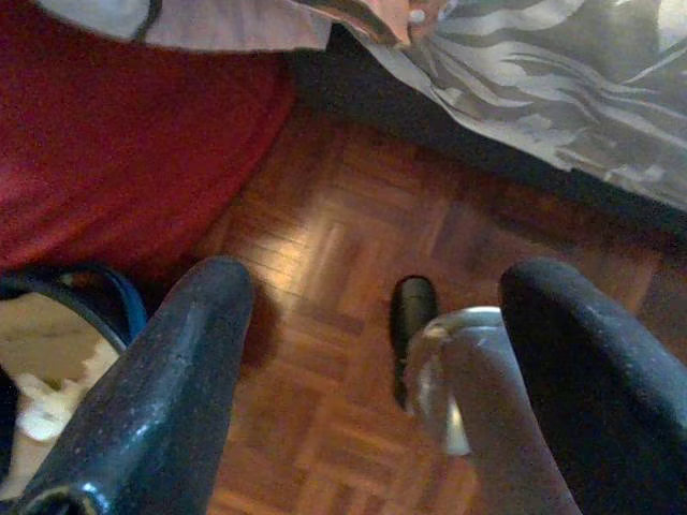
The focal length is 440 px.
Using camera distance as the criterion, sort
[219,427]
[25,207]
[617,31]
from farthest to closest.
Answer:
[25,207], [617,31], [219,427]

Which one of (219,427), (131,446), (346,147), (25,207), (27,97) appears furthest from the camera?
(346,147)

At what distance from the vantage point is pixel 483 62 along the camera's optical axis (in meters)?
0.298

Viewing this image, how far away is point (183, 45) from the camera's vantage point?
0.951ft

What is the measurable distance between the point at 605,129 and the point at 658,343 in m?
0.329

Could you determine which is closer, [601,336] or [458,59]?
[601,336]

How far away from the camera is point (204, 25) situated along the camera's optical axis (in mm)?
277

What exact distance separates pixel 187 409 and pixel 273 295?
57.1 centimetres

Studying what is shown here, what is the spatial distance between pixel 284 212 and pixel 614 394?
57.7 cm

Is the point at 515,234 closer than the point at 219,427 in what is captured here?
No

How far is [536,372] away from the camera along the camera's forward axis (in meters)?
0.087

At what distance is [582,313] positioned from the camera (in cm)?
7.1

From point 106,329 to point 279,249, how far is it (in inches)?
11.98

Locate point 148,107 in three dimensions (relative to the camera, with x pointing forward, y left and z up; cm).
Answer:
(35.9, 16.4, 12.4)

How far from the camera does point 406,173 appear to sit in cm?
61.5

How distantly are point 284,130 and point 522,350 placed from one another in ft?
1.853

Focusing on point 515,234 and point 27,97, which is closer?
point 27,97

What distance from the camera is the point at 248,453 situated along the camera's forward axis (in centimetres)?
63.2

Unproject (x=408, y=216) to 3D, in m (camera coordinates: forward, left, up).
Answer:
(0.619, -0.092, 0.056)

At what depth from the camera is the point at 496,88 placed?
1.044 ft

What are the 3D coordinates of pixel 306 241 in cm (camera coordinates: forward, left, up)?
(62.2, 5.5, 1.9)

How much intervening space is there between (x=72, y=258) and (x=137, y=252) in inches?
3.20

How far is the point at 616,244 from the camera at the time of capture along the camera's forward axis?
60.7cm
